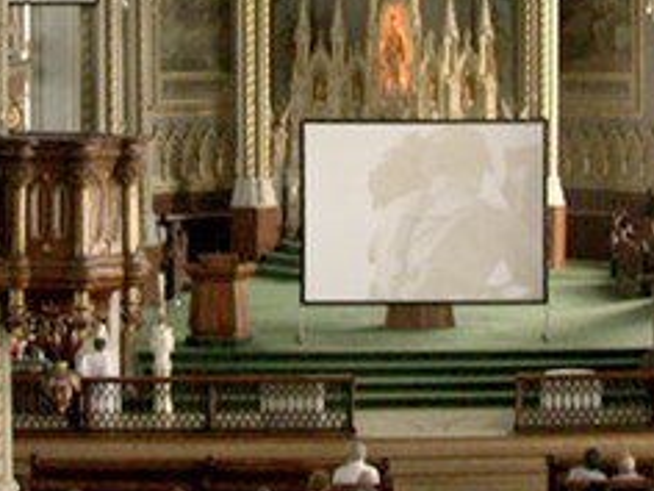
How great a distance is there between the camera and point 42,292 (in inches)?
512

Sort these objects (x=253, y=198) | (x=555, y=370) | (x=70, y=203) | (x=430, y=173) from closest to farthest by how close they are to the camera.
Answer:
(x=70, y=203)
(x=430, y=173)
(x=555, y=370)
(x=253, y=198)

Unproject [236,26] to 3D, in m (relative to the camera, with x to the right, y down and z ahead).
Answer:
(-1.36, -3.31, 30.93)

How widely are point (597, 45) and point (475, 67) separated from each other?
11.0 feet

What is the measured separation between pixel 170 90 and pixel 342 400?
11.8 metres

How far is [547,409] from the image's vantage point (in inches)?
798

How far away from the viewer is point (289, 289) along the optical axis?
90.3 ft

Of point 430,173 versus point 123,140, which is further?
point 430,173

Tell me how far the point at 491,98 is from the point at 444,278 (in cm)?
1069

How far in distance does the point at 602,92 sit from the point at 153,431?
1353 cm

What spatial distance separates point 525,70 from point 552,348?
8794 mm

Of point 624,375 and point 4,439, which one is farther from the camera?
point 624,375

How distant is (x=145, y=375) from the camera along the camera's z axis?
21102 mm

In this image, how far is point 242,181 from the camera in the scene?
1183 inches

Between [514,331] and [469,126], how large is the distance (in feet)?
20.3

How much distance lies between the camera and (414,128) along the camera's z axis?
18252 millimetres

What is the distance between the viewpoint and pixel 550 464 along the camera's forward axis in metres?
17.8

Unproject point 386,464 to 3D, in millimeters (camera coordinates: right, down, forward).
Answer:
(521, 1904, 17907)

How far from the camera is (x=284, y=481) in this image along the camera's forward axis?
1751cm

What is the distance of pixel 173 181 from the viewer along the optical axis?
102ft

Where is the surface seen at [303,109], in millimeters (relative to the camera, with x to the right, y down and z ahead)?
(-349, -2014, 30320)

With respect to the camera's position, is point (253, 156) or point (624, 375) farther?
point (253, 156)

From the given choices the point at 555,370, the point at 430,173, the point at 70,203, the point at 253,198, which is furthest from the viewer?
the point at 253,198
